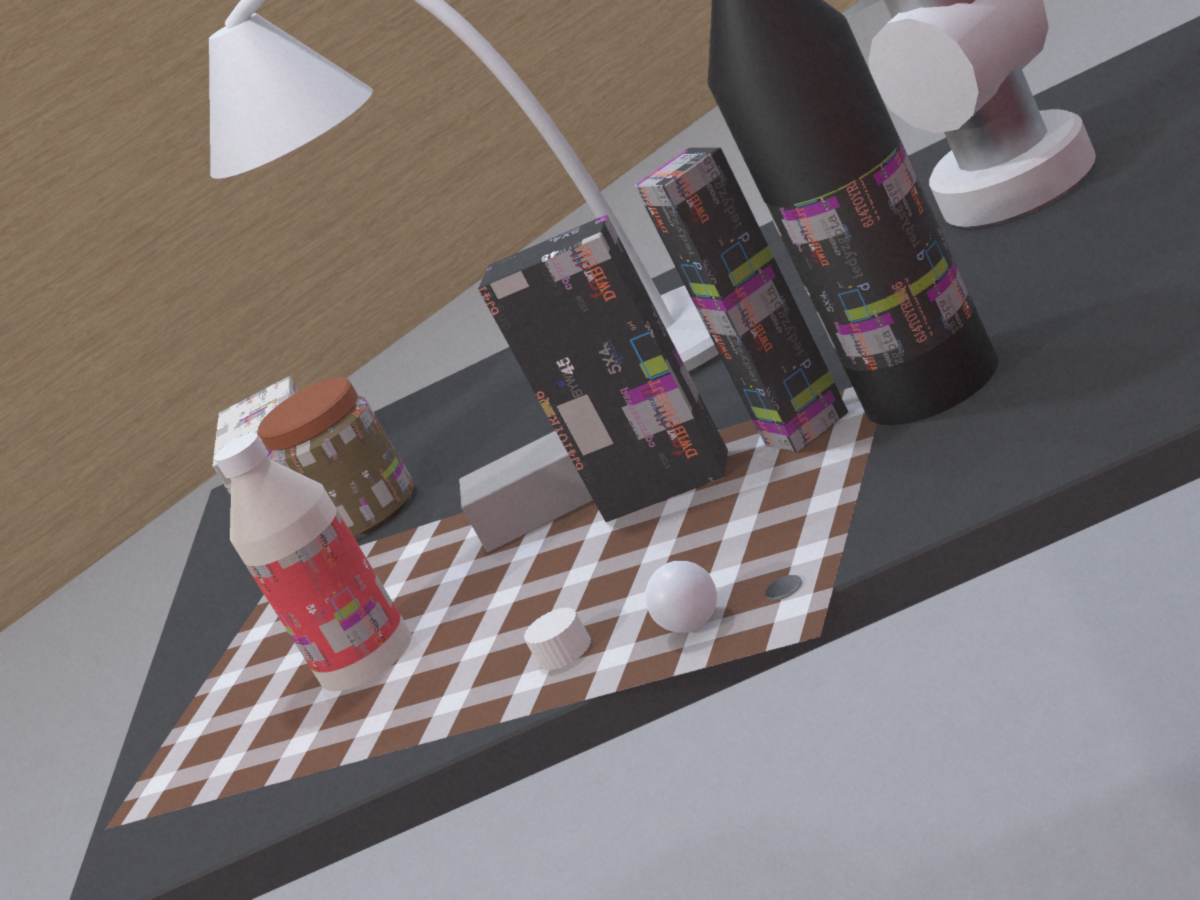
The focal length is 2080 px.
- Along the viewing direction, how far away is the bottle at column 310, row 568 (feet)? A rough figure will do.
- 4 feet.
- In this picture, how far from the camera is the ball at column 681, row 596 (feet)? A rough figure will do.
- 4 feet.
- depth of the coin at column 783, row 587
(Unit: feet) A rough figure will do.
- 4 feet.
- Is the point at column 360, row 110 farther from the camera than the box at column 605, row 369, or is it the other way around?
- The point at column 360, row 110.
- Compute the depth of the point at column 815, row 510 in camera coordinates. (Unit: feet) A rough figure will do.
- 4 feet.
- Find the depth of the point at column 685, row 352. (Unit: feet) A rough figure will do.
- 5 feet.
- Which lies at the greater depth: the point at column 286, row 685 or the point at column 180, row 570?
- The point at column 180, row 570.
